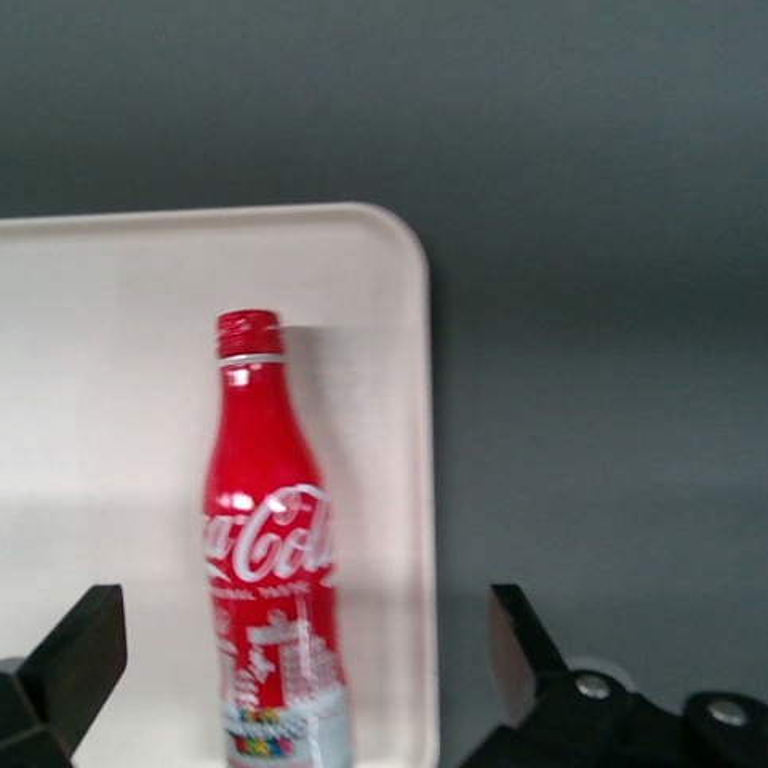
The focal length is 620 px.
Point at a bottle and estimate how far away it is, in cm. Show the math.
Pixel: (264, 500)
Opposite edges: (206, 547), (330, 535)
Apparent span = √((330 - 206)² + (547 - 535)²) = 125 px
Real span ≈ 4.9 cm
Distance = focal length · real span / apparent span = 620 · 4.9 / 125 = 24.3 cm
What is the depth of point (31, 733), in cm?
8.0
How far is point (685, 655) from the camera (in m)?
0.270
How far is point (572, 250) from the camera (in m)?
0.288
